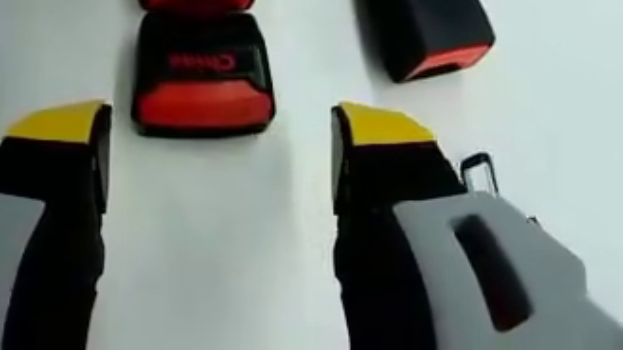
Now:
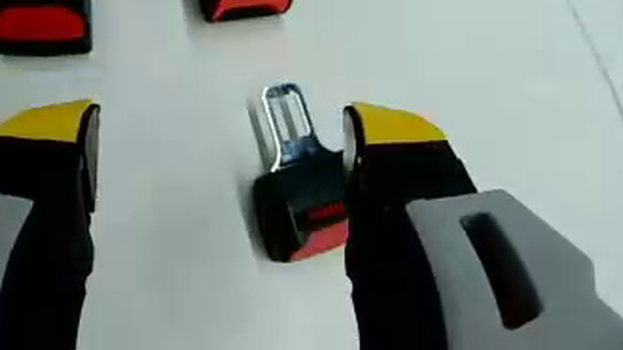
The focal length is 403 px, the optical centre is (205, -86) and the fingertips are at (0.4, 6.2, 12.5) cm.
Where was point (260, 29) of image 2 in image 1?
[438, 88]
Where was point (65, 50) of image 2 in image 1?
[234, 131]
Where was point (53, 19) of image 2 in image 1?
[227, 101]
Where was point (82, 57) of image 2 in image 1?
[250, 136]
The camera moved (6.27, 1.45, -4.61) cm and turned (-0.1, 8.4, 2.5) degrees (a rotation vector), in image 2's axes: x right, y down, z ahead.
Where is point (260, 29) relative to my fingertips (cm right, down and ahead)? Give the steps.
Same point in image 1: (438, 88)
Lens distortion: too large to triangulate
Depth ~ 21.9 cm
Right of the camera ~ 3.1 cm
Down from the camera ~ 6.4 cm
Offset = (right, down, depth) - fingertips = (3.1, 6.4, 21.9) - (0.4, 6.2, 12.5) = (2.7, 0.2, 9.4) cm
Between the fingers? no
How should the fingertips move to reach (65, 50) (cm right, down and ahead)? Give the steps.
Same point in image 1: (234, 131)
Lens distortion: too large to triangulate
Depth ~ 18.2 cm
Right of the camera ~ -6.9 cm
Down from the camera ~ 6.7 cm
Offset = (right, down, depth) - fingertips = (-6.9, 6.7, 18.2) - (0.4, 6.2, 12.5) = (-7.3, 0.5, 5.7) cm
Between the fingers? no
